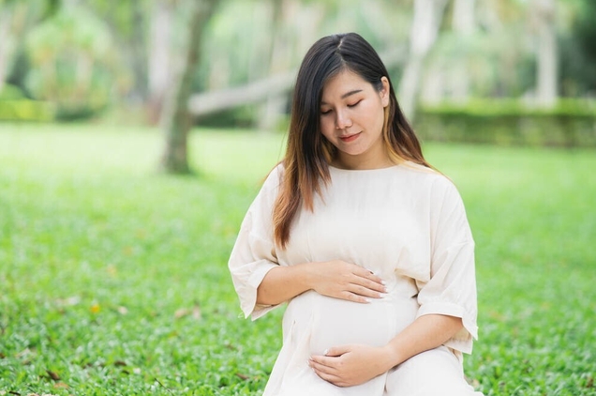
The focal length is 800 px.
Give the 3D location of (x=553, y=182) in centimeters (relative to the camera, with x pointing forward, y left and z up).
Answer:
(1603, -515, 31)

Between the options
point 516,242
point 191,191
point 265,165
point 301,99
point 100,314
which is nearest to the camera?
point 301,99

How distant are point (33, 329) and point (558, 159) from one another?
1876 centimetres

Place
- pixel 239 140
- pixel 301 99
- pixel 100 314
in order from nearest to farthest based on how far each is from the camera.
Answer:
pixel 301 99
pixel 100 314
pixel 239 140

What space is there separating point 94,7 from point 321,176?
3158cm

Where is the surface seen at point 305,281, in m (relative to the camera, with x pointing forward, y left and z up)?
(2.65, -0.02, -0.28)

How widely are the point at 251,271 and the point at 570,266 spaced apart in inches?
266

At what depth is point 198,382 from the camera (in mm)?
3977

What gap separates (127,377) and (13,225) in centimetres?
498

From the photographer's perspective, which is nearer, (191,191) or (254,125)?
(191,191)

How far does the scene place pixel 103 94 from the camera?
40875mm

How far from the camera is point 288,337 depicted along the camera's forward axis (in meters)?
2.70

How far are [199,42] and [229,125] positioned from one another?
70.2 feet

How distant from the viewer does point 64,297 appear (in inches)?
232

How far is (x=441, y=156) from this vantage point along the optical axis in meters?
20.9

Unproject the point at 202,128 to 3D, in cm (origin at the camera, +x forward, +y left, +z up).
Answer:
(3381, 404, 297)

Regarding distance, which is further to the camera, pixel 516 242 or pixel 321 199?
pixel 516 242

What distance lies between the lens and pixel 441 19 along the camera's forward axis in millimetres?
18344

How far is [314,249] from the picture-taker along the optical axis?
8.86 ft

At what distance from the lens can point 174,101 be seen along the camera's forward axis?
1388cm

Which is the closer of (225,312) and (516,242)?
(225,312)

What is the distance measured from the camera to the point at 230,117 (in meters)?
35.0

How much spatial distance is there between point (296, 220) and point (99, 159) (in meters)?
14.3
